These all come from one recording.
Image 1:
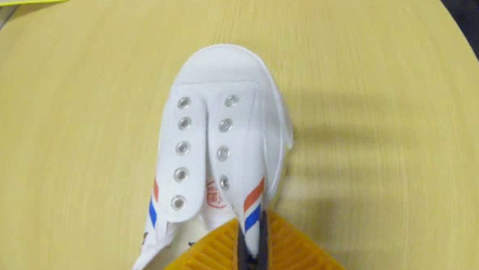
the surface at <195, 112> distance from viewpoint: 16.0 cm.
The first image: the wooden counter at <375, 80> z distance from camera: 21.3 cm.
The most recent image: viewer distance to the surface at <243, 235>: 12.7 cm.
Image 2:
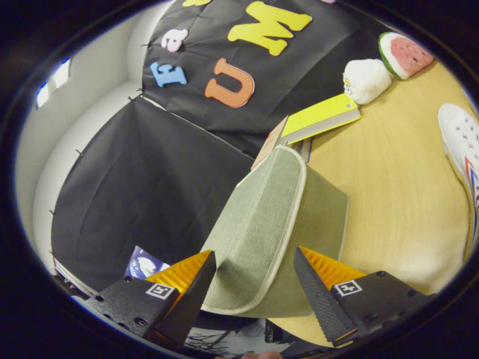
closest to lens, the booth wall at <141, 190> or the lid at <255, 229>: The lid.
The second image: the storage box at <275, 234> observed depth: 14.4 cm.
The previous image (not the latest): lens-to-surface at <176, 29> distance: 26.1 cm.
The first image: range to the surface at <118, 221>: 19.5 cm.
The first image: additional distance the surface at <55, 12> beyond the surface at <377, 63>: 10.3 cm.
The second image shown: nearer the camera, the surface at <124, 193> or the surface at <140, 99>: The surface at <124, 193>.
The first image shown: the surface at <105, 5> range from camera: 30.1 cm.
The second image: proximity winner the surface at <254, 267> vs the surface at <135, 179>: The surface at <254, 267>.
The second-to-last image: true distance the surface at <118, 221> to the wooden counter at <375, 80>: 27.3 cm.
